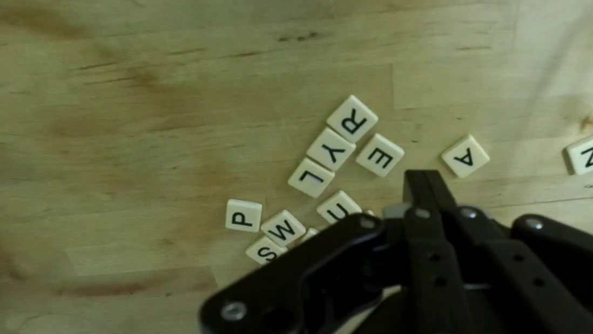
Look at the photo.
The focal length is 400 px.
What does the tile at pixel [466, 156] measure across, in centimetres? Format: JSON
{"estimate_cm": 2.0}
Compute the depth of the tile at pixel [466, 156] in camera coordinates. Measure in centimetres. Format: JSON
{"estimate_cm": 20.8}
